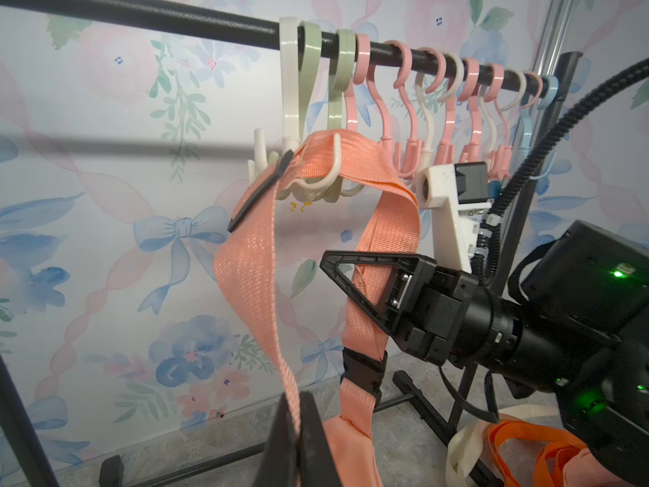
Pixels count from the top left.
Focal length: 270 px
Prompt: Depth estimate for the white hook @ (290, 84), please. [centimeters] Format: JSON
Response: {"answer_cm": 20.0}

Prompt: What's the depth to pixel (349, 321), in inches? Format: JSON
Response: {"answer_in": 9.6}

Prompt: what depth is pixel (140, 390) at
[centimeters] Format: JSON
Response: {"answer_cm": 45.1}

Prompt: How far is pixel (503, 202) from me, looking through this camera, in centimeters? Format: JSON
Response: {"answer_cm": 23.0}

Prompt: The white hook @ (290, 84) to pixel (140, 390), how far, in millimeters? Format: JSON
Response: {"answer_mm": 531}

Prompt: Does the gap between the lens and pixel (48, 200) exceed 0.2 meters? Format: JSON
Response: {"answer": true}

